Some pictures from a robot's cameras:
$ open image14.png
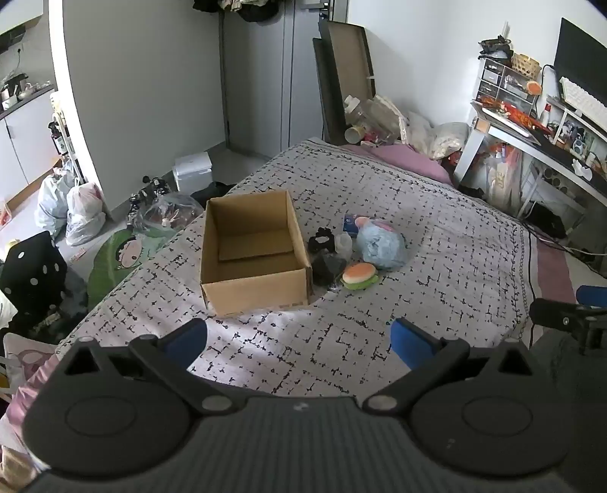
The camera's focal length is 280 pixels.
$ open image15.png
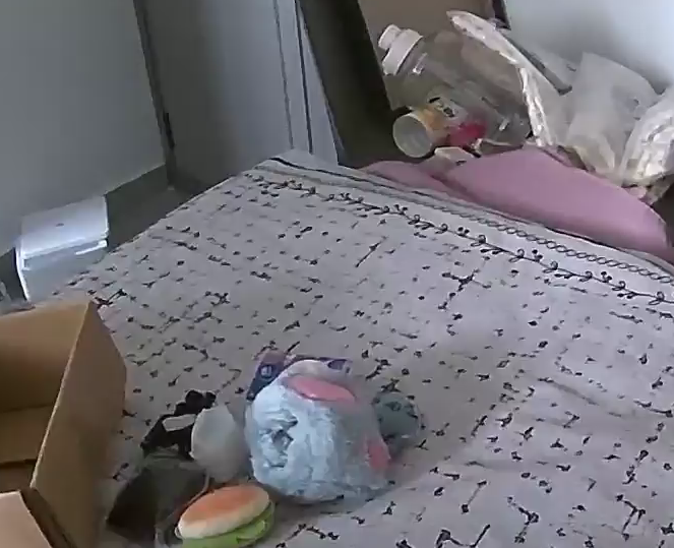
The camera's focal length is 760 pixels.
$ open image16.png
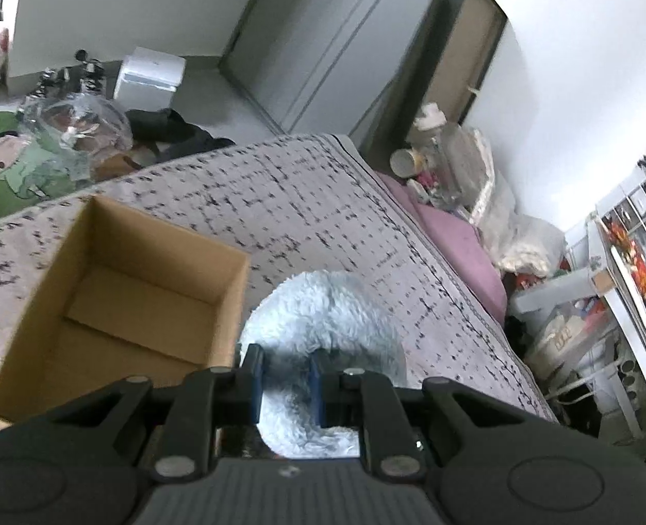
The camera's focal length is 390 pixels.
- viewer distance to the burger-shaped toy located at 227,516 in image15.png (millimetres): 436
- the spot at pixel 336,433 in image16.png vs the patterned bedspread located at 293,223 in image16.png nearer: spot at pixel 336,433 in image16.png
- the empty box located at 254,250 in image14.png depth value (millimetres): 533
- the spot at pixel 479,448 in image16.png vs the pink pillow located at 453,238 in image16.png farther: pink pillow located at 453,238 in image16.png
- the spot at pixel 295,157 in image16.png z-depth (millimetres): 586
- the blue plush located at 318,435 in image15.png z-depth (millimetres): 454
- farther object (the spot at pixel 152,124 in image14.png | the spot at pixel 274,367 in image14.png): spot at pixel 152,124 in image14.png
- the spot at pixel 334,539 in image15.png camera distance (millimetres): 445
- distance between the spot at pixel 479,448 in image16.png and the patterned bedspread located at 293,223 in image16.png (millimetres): 460
